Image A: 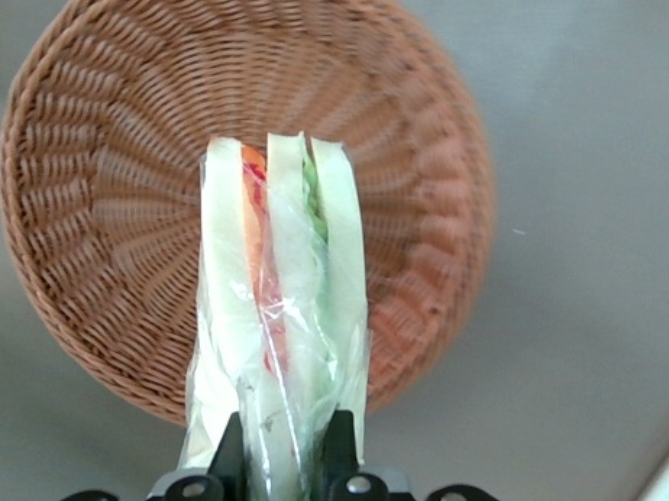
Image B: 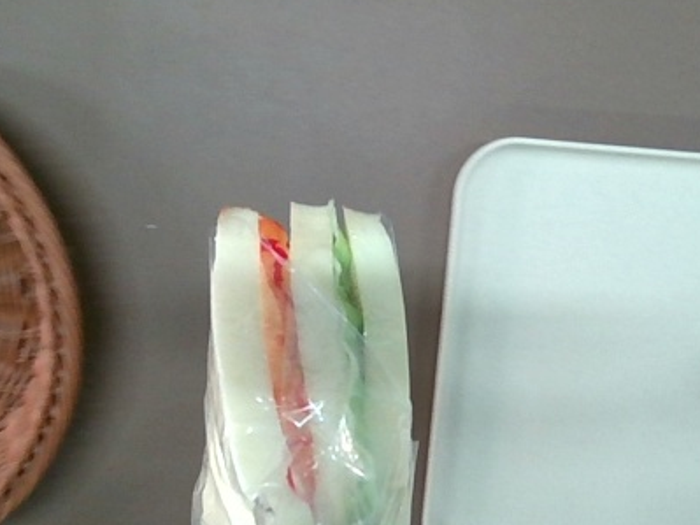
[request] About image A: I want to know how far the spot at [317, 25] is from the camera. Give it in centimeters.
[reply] Around 32.4 cm.
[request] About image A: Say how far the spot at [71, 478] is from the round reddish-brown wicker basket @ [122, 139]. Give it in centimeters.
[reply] The distance is about 28.1 cm.
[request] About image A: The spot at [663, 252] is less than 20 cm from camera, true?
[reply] no
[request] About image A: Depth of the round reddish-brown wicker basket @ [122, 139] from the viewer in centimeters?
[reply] Estimated at 36.0 cm.
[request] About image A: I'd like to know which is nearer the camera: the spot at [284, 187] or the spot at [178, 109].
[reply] That's the spot at [284, 187].
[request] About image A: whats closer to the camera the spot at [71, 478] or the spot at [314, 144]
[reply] Closer: the spot at [314, 144]
